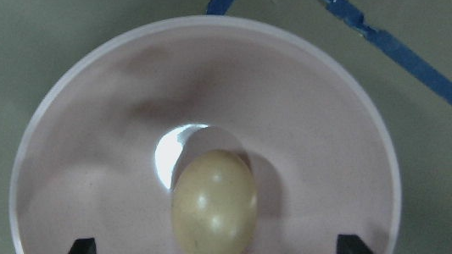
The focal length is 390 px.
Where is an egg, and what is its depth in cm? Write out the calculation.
Position in the image: (213, 204)
Edge pixels: (171, 208), (256, 208)
Apparent span = 256 - 171 = 85 px
Real span ≈ 4.1 cm
Depth = focal length * real span / apparent span = 390 * 4.1 / 85 = 18.8 cm
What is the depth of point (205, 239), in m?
0.182
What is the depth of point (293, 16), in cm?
20.4
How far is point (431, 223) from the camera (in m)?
0.223
